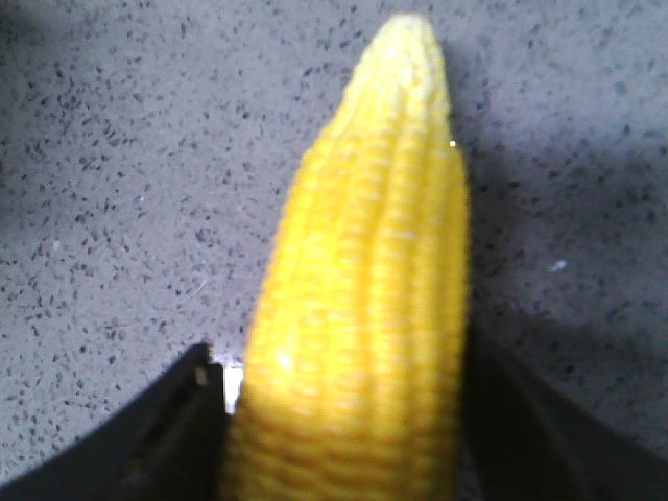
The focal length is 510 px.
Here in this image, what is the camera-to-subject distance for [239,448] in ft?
0.321

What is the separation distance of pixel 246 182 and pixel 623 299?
106mm

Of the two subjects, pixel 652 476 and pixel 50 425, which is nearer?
pixel 652 476

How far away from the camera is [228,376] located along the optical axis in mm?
146

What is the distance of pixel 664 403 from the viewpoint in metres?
0.122

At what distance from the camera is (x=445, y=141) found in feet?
0.377

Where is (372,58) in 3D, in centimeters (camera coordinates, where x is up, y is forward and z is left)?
(4.3, 12.3, -1.0)

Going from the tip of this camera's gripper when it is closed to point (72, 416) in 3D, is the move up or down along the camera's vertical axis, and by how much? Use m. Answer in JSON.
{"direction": "down", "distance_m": 0.022}

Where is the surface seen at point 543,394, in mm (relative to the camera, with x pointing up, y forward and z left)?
(-26, 87, -36)

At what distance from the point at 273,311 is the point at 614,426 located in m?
0.087

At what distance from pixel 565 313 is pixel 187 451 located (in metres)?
0.095

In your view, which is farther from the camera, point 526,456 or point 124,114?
point 124,114

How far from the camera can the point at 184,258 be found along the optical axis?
156 mm

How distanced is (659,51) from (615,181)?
0.121ft

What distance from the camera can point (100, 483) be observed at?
2.60 inches

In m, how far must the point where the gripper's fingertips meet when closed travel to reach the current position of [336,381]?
0.022

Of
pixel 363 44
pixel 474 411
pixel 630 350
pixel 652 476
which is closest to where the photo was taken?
pixel 652 476

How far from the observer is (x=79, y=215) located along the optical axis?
16.7 cm

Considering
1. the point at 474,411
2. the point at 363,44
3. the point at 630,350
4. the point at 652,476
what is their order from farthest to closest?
the point at 363,44
the point at 630,350
the point at 474,411
the point at 652,476

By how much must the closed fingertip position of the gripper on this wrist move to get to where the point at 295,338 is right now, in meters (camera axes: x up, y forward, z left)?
(0.012, -0.016, 0.010)

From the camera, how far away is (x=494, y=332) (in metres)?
0.133

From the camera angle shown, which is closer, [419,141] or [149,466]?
[149,466]

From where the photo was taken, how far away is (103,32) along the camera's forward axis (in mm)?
176

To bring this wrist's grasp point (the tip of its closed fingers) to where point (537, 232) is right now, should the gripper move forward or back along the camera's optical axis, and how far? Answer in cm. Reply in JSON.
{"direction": "forward", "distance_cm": 1.8}

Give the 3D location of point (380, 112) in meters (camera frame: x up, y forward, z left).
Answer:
(0.028, 0.114, -0.011)

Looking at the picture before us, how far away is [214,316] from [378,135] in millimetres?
75

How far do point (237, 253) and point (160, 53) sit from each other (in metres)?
0.073
